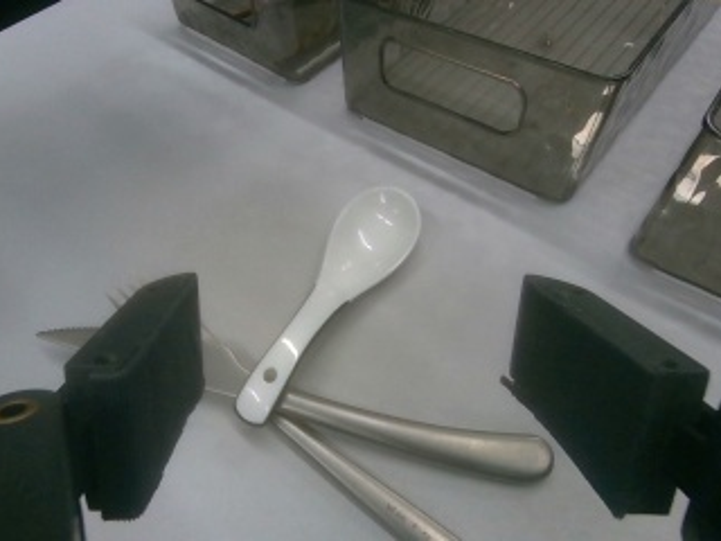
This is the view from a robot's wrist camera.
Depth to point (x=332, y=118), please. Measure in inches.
Close to 12.6 in.

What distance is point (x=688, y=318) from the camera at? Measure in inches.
Estimated at 9.1 in.

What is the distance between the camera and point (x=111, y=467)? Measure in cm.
Looks like 6.4 cm.

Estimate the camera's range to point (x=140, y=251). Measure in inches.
Depth: 10.4 in.

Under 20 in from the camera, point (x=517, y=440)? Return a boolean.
True

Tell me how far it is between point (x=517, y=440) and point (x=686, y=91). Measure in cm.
The distance is about 25.1 cm.

